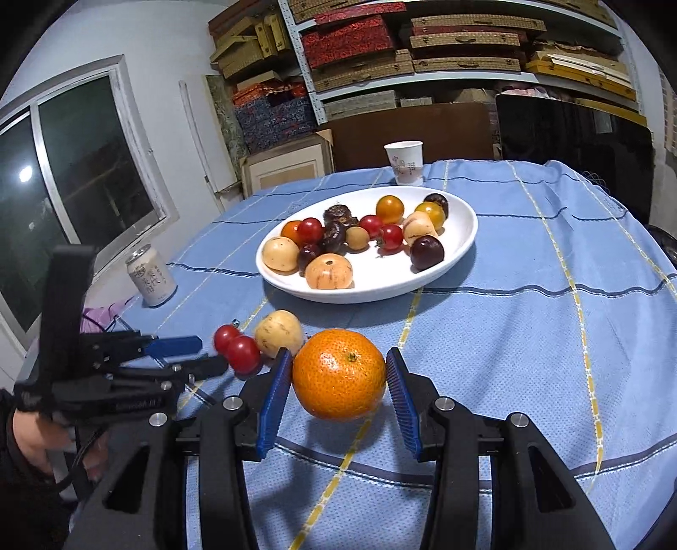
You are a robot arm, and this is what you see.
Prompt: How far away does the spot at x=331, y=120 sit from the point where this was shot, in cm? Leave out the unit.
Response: 122.3

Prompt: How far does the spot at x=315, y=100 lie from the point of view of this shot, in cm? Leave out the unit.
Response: 115.5

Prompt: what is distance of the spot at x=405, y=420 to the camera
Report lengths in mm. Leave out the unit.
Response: 78

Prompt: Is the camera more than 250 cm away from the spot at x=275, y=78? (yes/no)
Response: No.

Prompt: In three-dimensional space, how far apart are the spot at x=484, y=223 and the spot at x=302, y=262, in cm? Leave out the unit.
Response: 23.8

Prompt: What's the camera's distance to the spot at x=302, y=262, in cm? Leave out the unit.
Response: 27.5

